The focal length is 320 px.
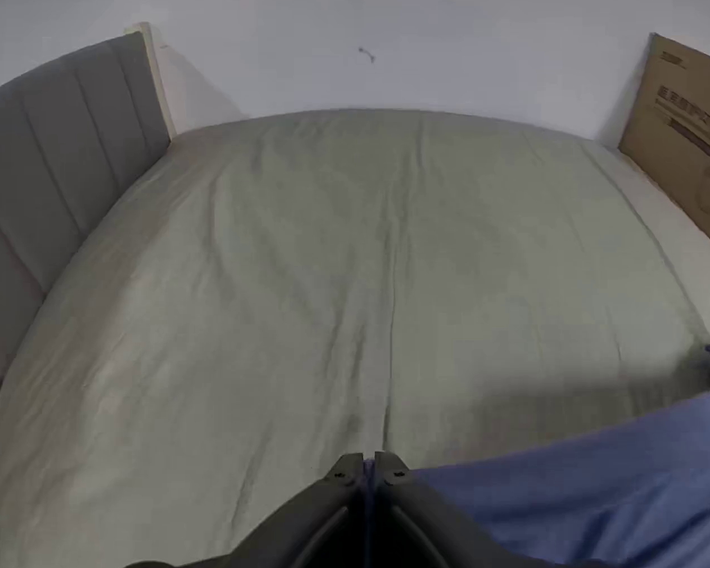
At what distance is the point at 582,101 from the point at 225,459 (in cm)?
126.5

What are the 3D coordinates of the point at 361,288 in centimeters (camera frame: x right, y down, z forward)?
(0.7, 0.5, 34.2)

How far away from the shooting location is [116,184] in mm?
565

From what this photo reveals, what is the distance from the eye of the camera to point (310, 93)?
2.706 feet

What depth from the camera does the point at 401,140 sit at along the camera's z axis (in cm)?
64.0

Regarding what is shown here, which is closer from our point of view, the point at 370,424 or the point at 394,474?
the point at 394,474

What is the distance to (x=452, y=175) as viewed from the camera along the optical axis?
1.731 ft

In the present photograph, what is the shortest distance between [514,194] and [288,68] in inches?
27.46

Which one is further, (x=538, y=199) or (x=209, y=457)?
(x=538, y=199)

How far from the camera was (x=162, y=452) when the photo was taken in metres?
0.218

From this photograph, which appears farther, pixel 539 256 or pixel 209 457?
pixel 539 256

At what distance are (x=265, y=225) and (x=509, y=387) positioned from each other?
1.182 ft

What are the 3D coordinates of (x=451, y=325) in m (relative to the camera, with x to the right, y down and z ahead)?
(0.095, 0.040, 0.306)

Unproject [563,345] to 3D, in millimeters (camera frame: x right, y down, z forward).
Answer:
(218, 59, 284)

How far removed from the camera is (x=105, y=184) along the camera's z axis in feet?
1.735

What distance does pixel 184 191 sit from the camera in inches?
20.92

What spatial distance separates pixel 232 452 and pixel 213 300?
0.576 ft

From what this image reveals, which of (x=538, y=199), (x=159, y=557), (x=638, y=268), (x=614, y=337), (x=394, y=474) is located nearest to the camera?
(x=394, y=474)

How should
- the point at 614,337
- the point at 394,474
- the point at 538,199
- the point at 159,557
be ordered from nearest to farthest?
the point at 394,474 < the point at 159,557 < the point at 614,337 < the point at 538,199

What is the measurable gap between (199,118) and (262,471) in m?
1.000

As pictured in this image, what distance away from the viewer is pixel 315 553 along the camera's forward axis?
5.4 cm

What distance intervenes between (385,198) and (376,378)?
29.4 cm

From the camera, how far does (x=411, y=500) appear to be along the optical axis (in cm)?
6.9
